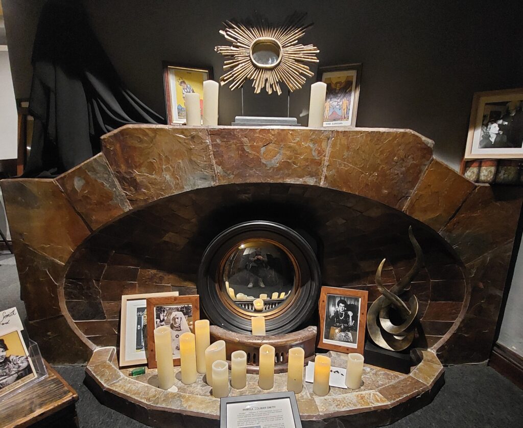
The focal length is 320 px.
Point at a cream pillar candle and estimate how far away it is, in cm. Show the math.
Position in the image: (164, 357)
Opposite edges: (161, 326), (166, 388)
Size in pixels = sqrt((166 - 161)^2 + (388 - 326)^2) = 62 px
Actual size: about 19.7 cm
Depth = focal length * actual size / size in pixels = 320 * 19.7 / 62 = 101.7 cm
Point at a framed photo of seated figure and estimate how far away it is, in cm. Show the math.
Position in the image: (342, 319)
Opposite edges: (341, 288), (344, 352)
Size in pixels = sqrt((344 - 341)^2 + (352 - 288)^2) = 64 px
Actual size: about 23.8 cm
Depth = focal length * actual size / size in pixels = 320 * 23.8 / 64 = 119.0 cm
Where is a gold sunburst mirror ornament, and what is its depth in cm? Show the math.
Position in the image: (266, 54)
Opposite edges: (216, 51), (319, 51)
Size in pixels = 319 - 216 = 103 px
Actual size: about 33.6 cm
Depth = focal length * actual size / size in pixels = 320 * 33.6 / 103 = 104.4 cm
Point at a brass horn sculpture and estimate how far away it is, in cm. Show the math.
Position in the image: (393, 300)
Opposite edges: (385, 348), (411, 227)
Size in pixels = sqrt((411 - 385)^2 + (348 - 227)^2) = 124 px
Actual size: about 43.6 cm
Depth = focal length * actual size / size in pixels = 320 * 43.6 / 124 = 112.5 cm
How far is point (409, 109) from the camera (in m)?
1.199
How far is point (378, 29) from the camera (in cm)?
116.1
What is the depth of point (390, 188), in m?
1.028
